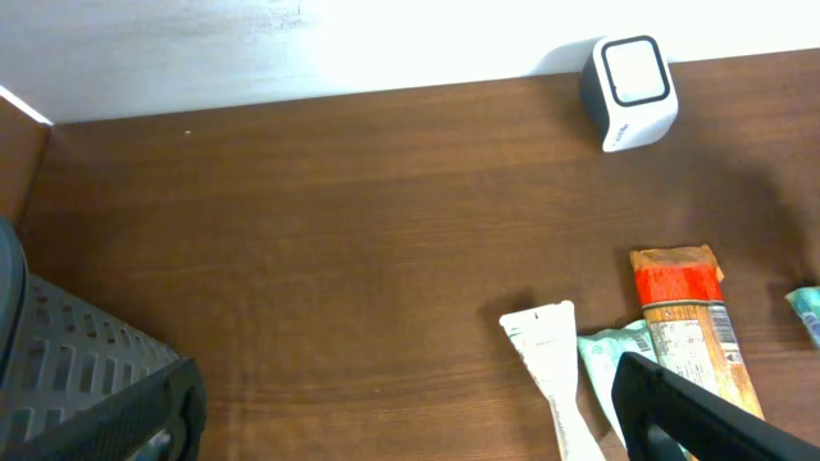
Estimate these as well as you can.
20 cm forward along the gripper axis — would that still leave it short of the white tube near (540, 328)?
Yes
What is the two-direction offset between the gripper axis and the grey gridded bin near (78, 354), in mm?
Left: 225 mm, down: 125 mm
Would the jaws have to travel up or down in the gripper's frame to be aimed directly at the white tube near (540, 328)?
Down
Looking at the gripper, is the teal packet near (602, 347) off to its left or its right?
Right
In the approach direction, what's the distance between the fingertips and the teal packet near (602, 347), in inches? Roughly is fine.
About 10 in
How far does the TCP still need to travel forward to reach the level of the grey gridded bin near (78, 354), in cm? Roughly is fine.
About 14 cm
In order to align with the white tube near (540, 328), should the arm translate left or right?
Right
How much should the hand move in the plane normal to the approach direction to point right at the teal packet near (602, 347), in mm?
Right: 199 mm, down: 226 mm
